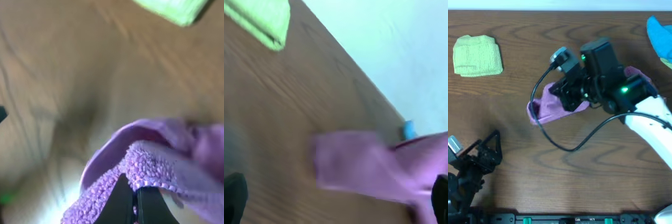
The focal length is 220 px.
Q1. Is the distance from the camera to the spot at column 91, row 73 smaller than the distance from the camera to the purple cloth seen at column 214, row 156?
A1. No.

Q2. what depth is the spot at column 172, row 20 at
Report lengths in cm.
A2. Around 36.4 cm.

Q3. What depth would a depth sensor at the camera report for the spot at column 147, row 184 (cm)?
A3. Around 8.2 cm.

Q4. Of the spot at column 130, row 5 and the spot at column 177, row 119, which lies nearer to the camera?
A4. The spot at column 177, row 119.

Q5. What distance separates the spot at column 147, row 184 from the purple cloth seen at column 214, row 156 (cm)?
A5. Around 22.6 cm.

